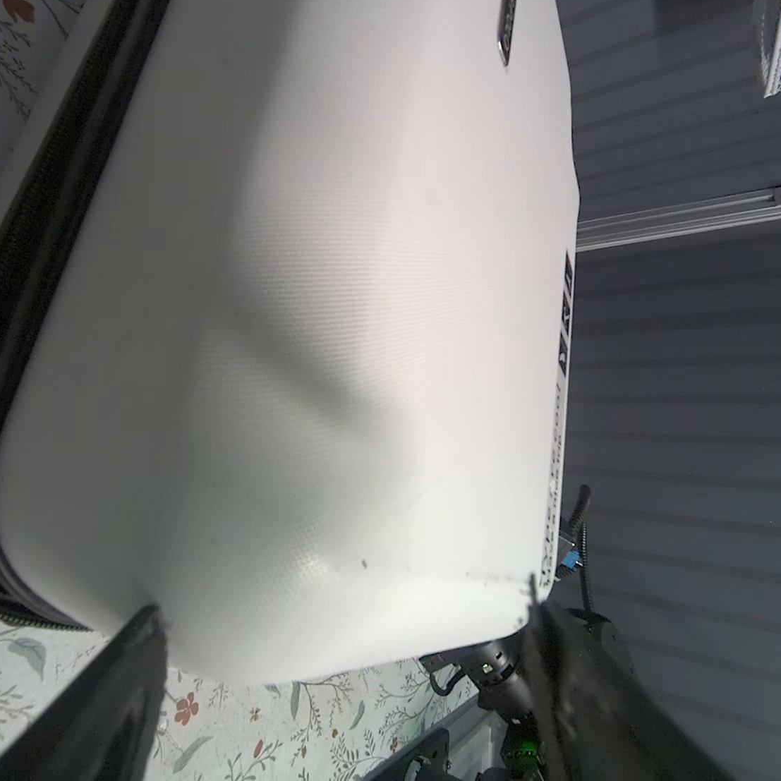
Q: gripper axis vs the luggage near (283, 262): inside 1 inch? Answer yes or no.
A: no
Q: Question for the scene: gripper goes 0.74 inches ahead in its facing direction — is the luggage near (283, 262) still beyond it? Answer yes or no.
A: yes
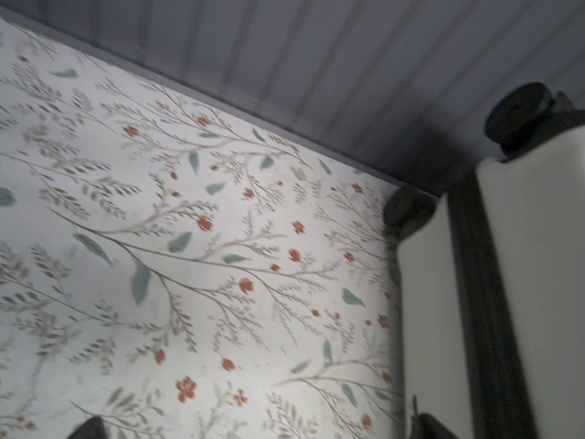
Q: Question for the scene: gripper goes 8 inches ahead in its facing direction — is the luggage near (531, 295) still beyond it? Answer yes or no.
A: no
